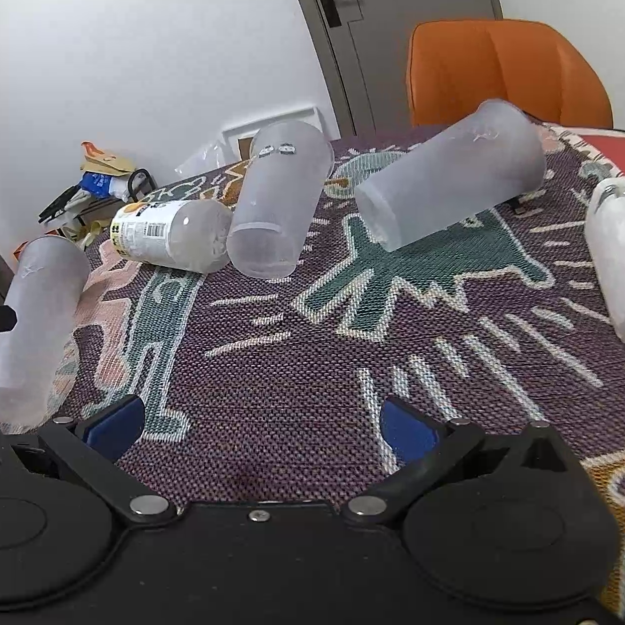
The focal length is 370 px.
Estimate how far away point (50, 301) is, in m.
0.287
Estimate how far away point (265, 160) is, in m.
0.292
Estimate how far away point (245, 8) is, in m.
1.175
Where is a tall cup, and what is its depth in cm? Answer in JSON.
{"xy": [484, 161], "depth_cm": 21.4}
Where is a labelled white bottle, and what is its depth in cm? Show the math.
Location: (183, 235)
Opposite edges: (168, 267), (172, 201)
Size in pixels = √((172 - 168)² + (267 - 201)²) = 66 px
Actual size ≈ 5.5 cm
Depth = focal length × actual size / size in pixels = 370 × 5.5 / 66 = 30.8 cm
